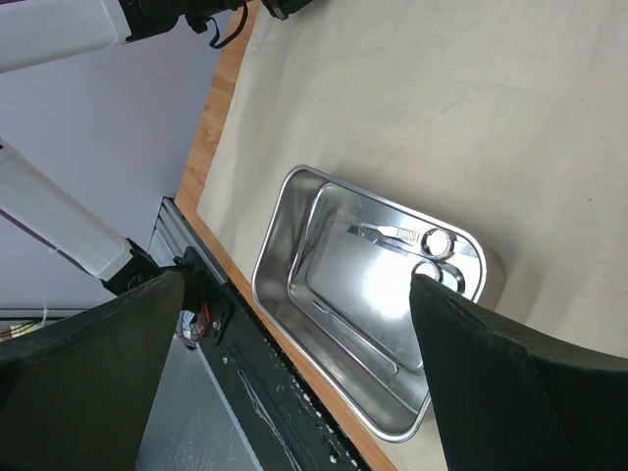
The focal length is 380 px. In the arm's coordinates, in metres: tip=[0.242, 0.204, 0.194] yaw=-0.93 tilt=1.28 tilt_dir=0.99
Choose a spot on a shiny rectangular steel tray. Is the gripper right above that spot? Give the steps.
Shiny rectangular steel tray: at (339, 260)
Going straight down, the gripper lands at: (494, 304)
Gap right in the picture ≈ -0.153 m
Gap up in the picture ≈ 0.051 m
Picture right, in the arm's axes = (cos(yaw), sin(yaw)) = (cos(-0.93), sin(-0.93)) = (0.598, -0.802)
Picture up, in the arm's axes = (-sin(yaw), cos(yaw)) = (0.802, 0.598)
Move = gap right × picture right + gap up × picture up = -0.153 × (0.598, -0.802) + 0.051 × (0.802, 0.598) = (-0.051, 0.153) m
Target = tip + move = (0.242, 0.204) + (-0.051, 0.153) = (0.191, 0.357) m
Distance to move = √((-0.051)² + 0.153²) = 0.161 m
Lined up (within 0.02 m)? 0.161 ≥ 0.02, so no
